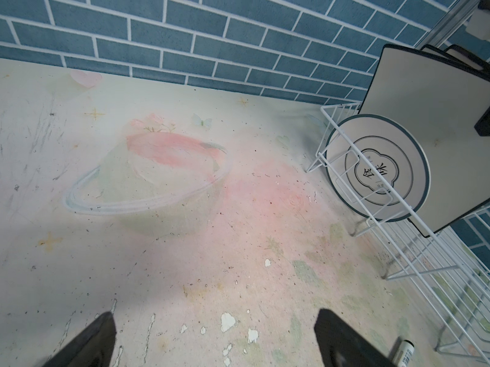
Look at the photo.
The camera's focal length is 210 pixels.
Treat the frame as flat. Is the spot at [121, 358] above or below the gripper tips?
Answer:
below
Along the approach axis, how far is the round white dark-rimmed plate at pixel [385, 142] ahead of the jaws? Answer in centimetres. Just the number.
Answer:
25.8
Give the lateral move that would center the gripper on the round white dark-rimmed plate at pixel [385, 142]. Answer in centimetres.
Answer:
right by 26.8
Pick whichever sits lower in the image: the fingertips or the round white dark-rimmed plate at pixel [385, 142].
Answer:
the fingertips
